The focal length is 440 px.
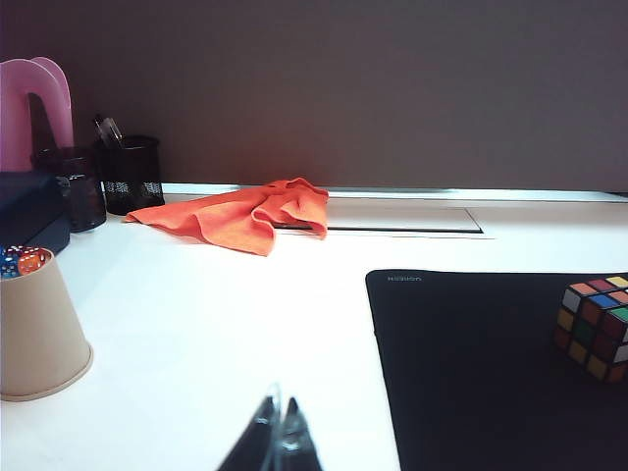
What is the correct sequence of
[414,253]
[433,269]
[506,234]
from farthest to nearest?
[506,234]
[414,253]
[433,269]

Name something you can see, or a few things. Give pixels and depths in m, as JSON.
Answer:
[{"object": "dark box", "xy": [30, 211], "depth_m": 0.474}, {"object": "beige paper cup", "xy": [36, 329], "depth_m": 0.322}, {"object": "cube", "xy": [593, 329], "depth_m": 0.346}]

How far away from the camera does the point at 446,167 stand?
2.293ft

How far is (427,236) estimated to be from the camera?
593mm

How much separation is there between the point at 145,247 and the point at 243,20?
33.5cm

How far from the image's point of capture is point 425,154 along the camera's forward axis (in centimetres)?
69.1

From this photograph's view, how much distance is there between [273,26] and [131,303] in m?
0.415

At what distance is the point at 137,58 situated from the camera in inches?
25.19

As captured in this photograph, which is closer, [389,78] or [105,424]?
[105,424]

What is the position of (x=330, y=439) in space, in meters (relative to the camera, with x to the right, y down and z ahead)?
(0.005, 0.135, 0.297)

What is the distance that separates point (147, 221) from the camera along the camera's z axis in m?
0.613

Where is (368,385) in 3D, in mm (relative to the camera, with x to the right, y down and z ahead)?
(35, 114, 342)

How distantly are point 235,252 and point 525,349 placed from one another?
1.093 ft

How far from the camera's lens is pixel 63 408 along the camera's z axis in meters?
0.318

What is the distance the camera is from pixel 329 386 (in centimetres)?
34.1

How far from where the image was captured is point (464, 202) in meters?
0.716

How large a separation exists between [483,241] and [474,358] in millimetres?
250

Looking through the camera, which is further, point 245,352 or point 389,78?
point 389,78
